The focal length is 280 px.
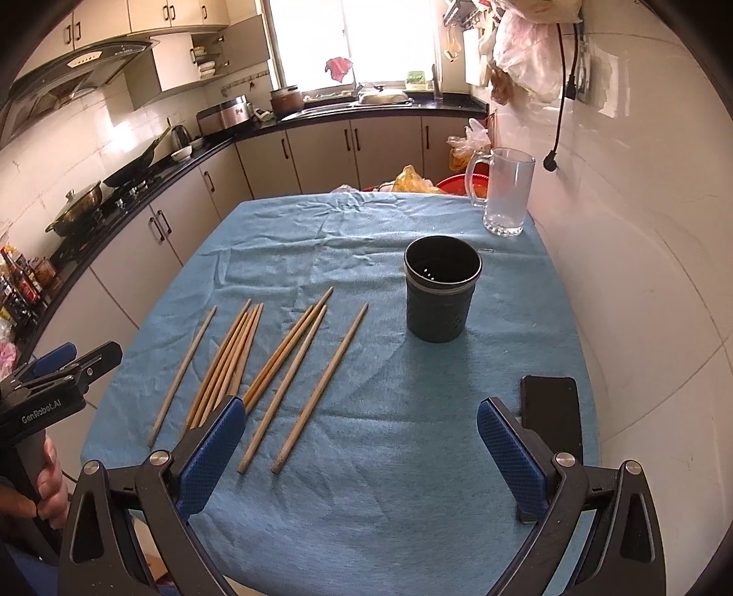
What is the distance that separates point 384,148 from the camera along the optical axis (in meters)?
1.279

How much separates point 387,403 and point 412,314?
4.06 inches

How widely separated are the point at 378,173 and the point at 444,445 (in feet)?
4.836

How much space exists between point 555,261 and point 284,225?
64.3cm

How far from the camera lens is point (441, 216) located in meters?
0.503

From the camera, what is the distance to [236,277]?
0.447 meters

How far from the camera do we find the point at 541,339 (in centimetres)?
30.5

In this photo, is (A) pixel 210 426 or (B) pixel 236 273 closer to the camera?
(A) pixel 210 426

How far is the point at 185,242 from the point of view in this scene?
112.9 centimetres

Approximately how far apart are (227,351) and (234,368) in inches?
1.19

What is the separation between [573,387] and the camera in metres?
0.248

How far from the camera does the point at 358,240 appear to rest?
18.29 inches

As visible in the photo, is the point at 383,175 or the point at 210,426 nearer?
the point at 210,426

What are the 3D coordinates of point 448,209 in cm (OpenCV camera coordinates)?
(17.6, -21.6, 51.6)

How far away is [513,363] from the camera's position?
0.291m

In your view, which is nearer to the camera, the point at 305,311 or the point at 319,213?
the point at 305,311

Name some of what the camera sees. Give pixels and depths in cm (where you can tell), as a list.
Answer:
- dark round utensil cup (440, 293): 25.8 cm
- black phone (552, 412): 23.6 cm
- clear glass mug (506, 193)

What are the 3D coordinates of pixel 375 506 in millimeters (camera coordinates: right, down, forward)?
(13, 171, 213)
